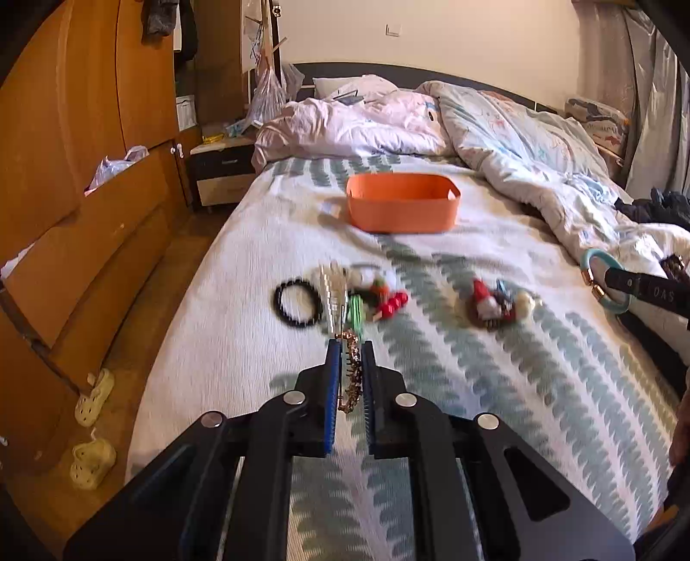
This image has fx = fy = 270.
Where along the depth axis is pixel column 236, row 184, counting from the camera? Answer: 53.3 in or so.
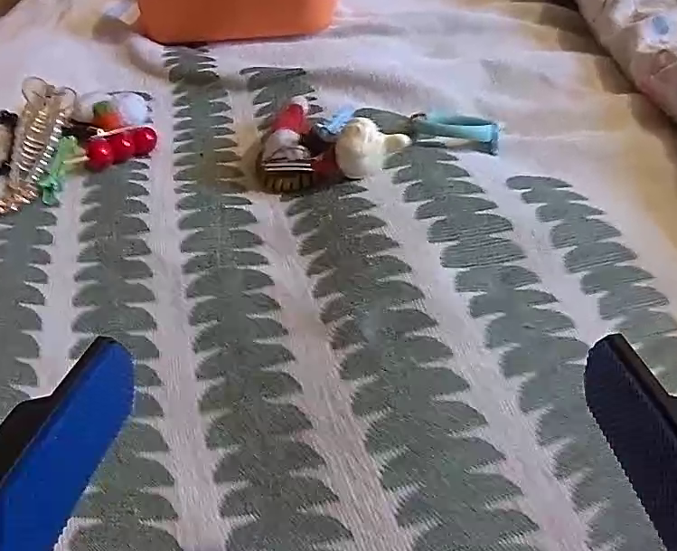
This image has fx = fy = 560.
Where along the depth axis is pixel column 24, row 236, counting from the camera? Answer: 11.9 in or so.
